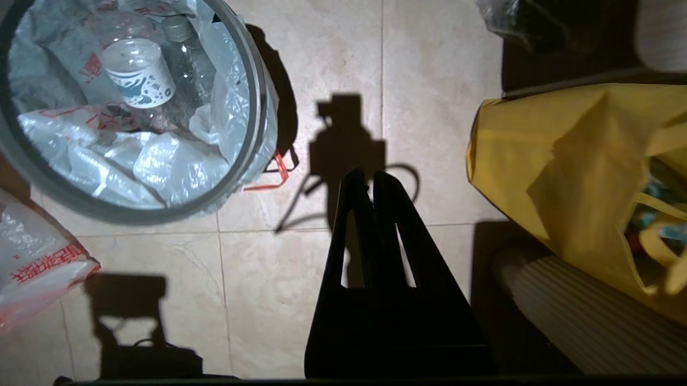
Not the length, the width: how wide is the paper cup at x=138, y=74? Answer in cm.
Approximately 6.1cm.
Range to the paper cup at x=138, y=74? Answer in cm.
39.2cm.
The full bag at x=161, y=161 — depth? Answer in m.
Close to 0.383m.
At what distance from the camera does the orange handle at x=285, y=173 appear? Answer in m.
That's 0.626m.
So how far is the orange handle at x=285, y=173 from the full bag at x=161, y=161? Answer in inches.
The distance is about 10.3in.
